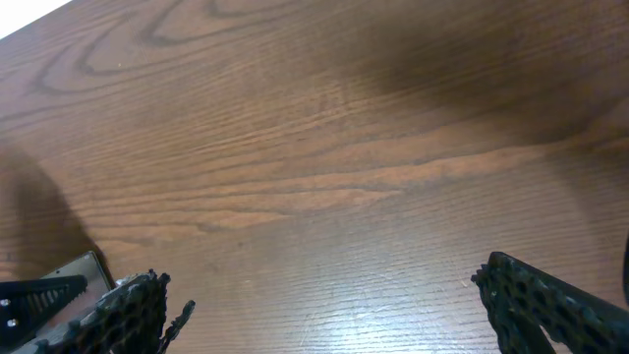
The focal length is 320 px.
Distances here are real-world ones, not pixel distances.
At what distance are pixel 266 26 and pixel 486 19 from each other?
206 millimetres

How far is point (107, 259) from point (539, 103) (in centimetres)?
45.7

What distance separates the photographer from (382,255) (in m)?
0.271

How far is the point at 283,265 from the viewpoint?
0.298m

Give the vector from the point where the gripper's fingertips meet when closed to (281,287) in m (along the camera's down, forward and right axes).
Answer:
(0.069, 0.202, -0.028)

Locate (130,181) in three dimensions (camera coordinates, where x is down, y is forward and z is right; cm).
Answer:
(0.7, 36.7, -21.0)

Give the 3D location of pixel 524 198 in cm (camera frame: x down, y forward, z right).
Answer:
(1.7, 24.3, 16.3)

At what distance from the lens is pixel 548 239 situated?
23.5 cm

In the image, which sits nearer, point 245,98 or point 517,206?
point 517,206

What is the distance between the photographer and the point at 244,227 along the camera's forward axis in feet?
1.033

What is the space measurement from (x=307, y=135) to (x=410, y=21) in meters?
0.138

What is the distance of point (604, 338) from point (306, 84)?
286 mm

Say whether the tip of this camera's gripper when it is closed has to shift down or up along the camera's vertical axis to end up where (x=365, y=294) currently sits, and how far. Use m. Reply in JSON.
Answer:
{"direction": "down", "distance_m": 0.067}

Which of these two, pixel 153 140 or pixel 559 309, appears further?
pixel 153 140

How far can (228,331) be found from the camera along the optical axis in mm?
309

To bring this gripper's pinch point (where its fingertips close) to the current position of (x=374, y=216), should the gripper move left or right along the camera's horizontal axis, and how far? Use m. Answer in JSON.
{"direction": "right", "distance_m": 0.055}

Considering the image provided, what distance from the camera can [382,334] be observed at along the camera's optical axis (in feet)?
0.867

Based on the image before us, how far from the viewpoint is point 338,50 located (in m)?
0.303

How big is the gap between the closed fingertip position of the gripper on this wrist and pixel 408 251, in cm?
19.0

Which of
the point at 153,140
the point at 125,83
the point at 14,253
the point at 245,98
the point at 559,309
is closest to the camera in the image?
the point at 559,309

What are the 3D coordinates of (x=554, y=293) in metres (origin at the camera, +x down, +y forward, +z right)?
(0.025, 0.067, 0.052)

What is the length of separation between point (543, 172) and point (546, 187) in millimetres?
11

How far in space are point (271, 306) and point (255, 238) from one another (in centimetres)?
6.5

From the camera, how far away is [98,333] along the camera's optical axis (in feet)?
0.222

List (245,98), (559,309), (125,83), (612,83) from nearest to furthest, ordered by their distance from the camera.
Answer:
(559,309) → (612,83) → (245,98) → (125,83)

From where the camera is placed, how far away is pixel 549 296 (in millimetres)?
67

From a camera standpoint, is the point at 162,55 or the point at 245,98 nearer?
the point at 245,98
